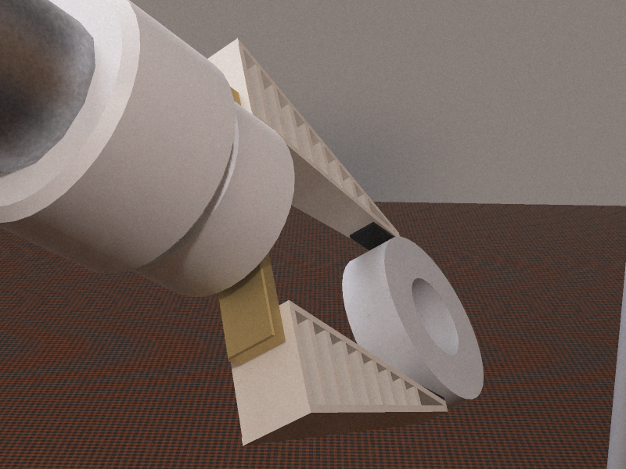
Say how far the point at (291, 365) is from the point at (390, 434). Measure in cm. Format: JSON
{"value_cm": 195.0}
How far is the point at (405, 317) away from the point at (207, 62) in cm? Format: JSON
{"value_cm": 13.3}
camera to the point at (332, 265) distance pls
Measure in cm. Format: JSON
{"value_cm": 338.9}
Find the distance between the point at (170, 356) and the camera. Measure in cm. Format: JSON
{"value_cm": 261.2}
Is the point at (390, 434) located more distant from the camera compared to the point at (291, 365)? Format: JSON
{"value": true}
